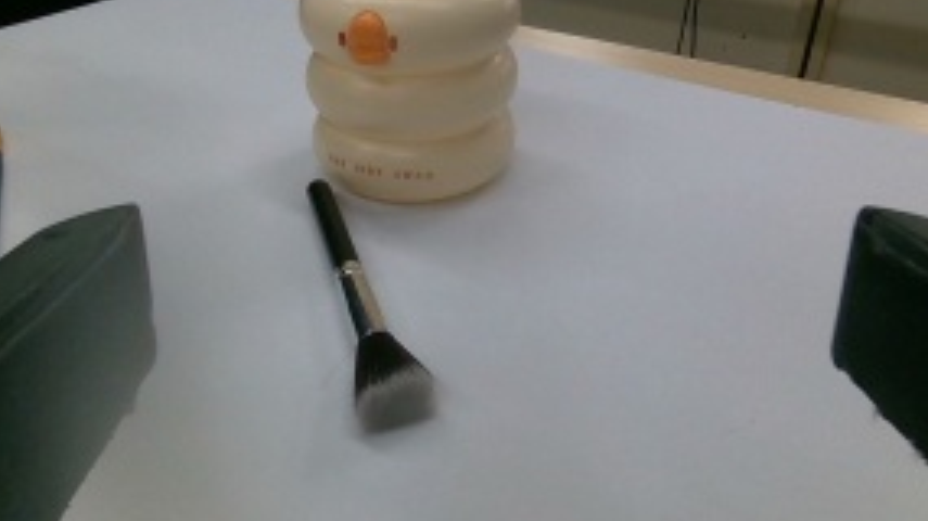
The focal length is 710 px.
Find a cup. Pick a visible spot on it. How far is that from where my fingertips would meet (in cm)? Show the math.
Where the fingertips would meet: pixel (484, 221), depth ≈ 11.2 cm
Cup: pixel (411, 92), depth ≈ 30.4 cm
Forward = object depth - fingertip depth = 30.4 - 11.2 = 19.2 cm
Right of the fingertips ≈ -1.6 cm
Down from the fingertips ≈ -4.4 cm
Total distance = √(forward² + right² + down²) = √(19.2² + (-1.6)² + (-4.4)²) = 19.8 cm
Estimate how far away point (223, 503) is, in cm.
20.1
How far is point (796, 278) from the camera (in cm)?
28.2
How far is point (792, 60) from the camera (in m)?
1.446
